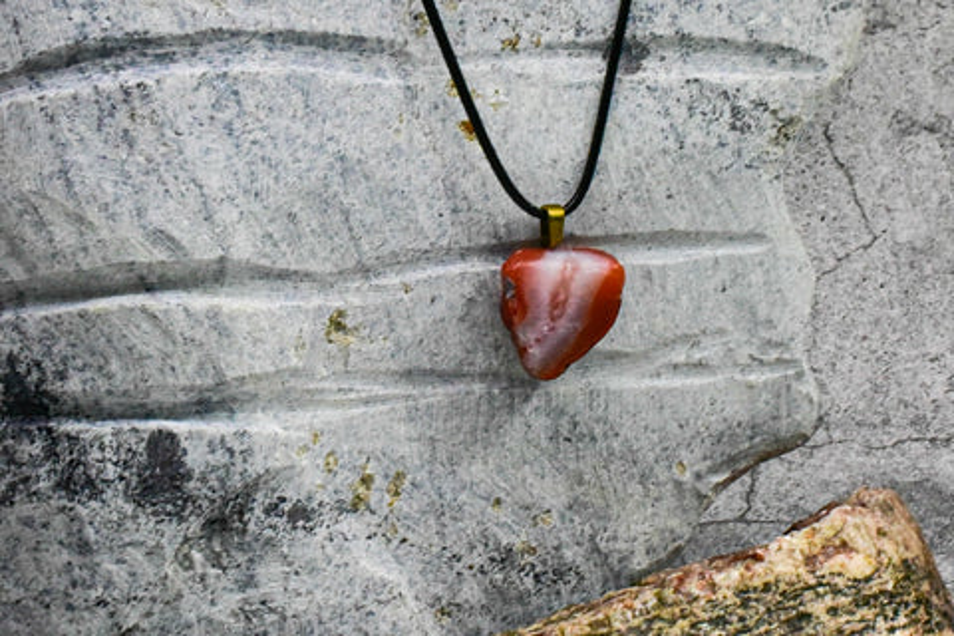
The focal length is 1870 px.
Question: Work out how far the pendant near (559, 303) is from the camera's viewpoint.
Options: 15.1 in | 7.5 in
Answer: 15.1 in

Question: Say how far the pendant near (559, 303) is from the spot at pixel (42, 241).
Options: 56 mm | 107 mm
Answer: 107 mm

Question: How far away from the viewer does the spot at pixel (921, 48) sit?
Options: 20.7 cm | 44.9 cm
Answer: 44.9 cm

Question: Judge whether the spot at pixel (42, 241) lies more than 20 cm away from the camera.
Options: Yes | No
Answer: Yes

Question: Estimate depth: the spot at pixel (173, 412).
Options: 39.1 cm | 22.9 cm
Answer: 39.1 cm

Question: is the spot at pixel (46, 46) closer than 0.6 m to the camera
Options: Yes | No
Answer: Yes

